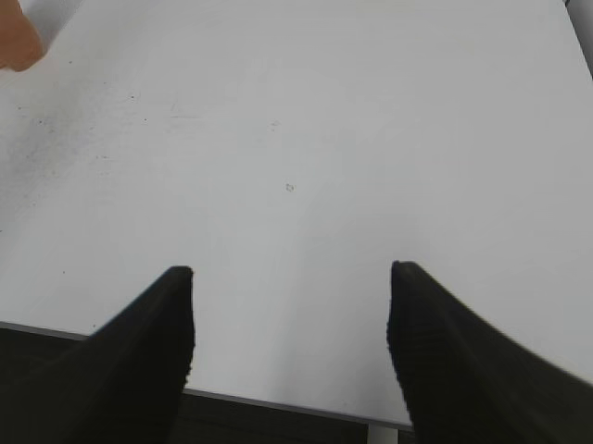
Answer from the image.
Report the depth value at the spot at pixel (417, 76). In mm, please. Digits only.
512

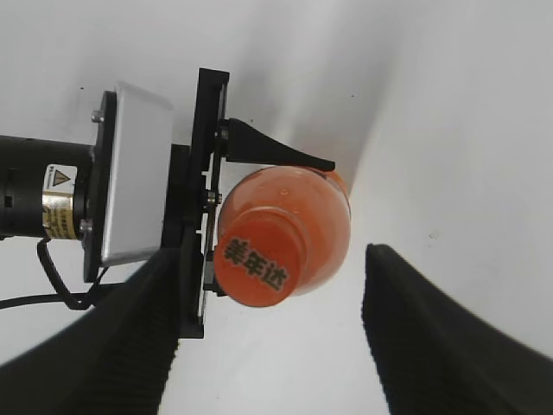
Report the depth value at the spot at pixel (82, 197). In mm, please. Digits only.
234

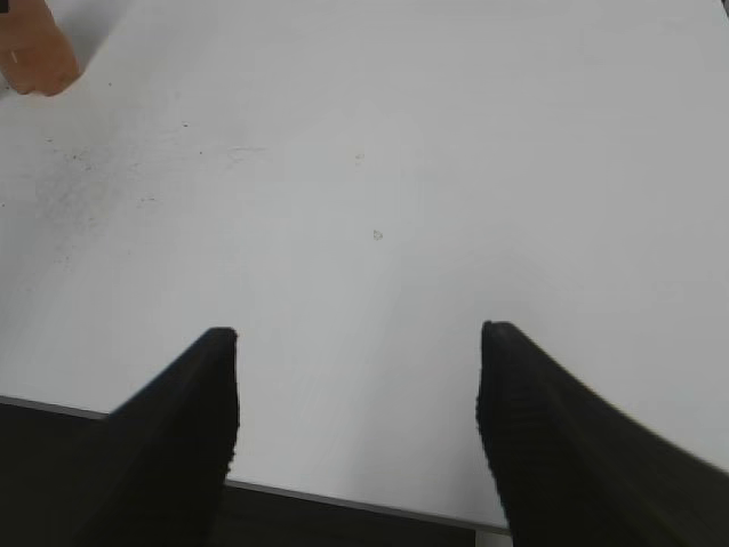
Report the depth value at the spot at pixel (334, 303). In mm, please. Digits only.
389

